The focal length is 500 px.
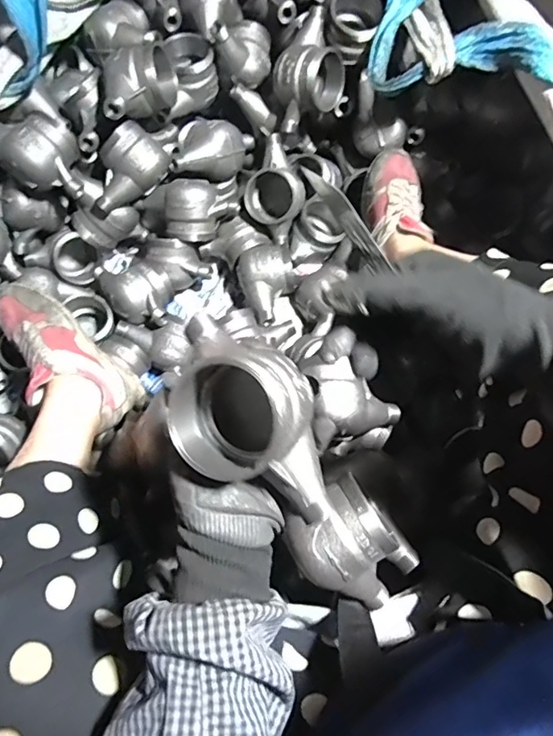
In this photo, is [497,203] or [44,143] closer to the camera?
[44,143]

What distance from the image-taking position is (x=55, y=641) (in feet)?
1.131

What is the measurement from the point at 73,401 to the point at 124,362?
138mm

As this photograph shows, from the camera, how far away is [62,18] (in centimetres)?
73.2

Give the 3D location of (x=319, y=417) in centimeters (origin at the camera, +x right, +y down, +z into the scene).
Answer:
(3.0, 3.5, 35.4)

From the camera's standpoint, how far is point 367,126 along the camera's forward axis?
2.531 feet

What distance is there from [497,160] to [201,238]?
18.86 inches

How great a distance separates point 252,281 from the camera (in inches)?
29.86

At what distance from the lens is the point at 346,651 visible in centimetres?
39.3

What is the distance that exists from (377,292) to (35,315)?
0.499 m

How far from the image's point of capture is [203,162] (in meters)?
0.740

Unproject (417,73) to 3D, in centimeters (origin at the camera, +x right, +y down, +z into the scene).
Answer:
(17.7, -37.2, 64.5)

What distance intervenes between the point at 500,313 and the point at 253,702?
26.5cm

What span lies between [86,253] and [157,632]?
0.695 meters

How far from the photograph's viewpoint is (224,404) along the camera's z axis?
0.368 m

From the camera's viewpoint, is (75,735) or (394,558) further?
(394,558)

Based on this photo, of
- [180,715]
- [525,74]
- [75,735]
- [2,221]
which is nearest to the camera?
[180,715]

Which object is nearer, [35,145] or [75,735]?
[75,735]

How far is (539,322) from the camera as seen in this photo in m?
0.280

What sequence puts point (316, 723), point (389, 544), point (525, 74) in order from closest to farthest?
1. point (316, 723)
2. point (389, 544)
3. point (525, 74)

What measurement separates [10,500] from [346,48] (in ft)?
2.380

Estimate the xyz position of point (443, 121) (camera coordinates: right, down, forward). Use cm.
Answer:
(25.1, -37.3, 77.1)

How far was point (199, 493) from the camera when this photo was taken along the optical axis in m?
0.332
